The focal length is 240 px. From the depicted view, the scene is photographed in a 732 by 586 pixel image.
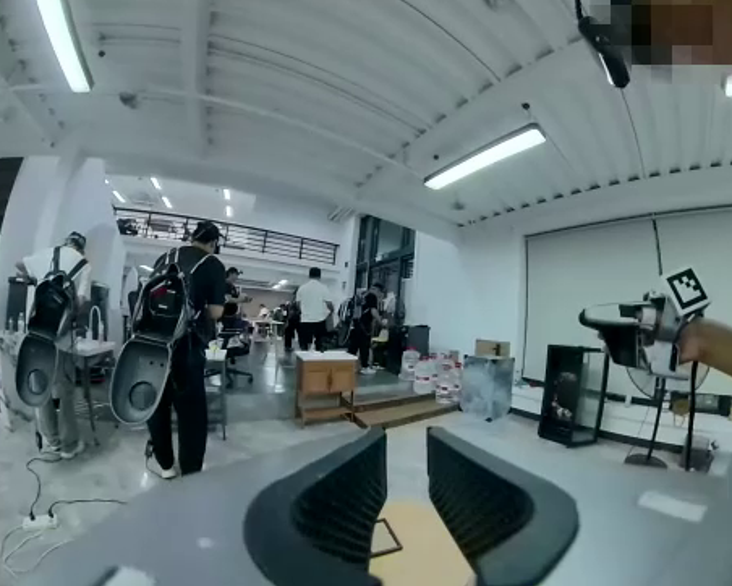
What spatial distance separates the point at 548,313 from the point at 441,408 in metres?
1.988

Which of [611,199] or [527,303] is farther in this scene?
[527,303]

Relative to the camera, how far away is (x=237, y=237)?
20.564 feet

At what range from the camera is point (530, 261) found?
307.4cm

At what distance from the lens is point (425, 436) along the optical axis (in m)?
2.256

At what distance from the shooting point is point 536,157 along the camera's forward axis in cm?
194.7

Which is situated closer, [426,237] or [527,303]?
[527,303]

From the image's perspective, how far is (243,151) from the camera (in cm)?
248.1

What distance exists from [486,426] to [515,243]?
2618mm

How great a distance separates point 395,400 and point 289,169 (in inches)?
121.59

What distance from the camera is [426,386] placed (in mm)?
3193

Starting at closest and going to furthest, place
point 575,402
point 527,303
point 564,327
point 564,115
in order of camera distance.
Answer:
1. point 564,115
2. point 575,402
3. point 564,327
4. point 527,303

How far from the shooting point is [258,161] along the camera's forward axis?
2567mm

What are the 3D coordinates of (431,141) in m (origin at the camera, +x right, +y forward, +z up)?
(0.542, 1.980, 1.382)

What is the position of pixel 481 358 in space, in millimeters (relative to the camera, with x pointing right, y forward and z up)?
(1469, 2808, -839)

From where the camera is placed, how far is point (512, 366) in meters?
2.803

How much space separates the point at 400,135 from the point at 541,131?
123.6 centimetres

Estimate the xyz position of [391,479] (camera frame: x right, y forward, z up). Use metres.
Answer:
(0.140, 1.528, -1.402)

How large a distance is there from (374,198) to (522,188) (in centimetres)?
191.5

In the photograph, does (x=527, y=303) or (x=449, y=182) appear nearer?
(x=449, y=182)

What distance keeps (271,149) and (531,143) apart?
2.493 m

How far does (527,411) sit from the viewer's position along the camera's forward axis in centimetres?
258.1

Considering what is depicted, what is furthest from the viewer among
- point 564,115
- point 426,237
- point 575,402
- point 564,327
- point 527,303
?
point 426,237
